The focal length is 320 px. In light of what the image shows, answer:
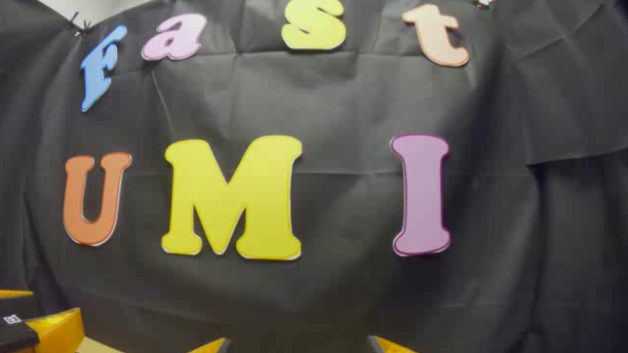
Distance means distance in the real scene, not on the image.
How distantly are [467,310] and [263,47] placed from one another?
3.145 feet

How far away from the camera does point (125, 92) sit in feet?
2.62

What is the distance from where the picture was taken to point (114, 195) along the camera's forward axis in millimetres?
742

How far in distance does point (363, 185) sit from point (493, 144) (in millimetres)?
402

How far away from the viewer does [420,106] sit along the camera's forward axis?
0.79 meters

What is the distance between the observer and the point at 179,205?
0.73 meters

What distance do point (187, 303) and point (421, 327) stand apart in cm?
59.4

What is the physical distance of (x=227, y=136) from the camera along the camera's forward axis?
2.516ft

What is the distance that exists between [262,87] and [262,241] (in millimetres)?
435

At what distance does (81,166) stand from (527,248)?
1.30m

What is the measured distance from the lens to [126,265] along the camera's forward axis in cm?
71.1

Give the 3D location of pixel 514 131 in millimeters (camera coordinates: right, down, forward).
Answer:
(576, -175, 795)

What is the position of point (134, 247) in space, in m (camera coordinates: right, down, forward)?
(-0.466, 0.191, 0.718)

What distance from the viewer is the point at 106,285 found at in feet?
2.32

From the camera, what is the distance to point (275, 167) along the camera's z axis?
0.75 m

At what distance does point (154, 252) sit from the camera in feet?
2.35

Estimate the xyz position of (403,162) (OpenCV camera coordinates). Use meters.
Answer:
(0.214, -0.044, 0.750)

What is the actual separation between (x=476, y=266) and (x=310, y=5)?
948 mm
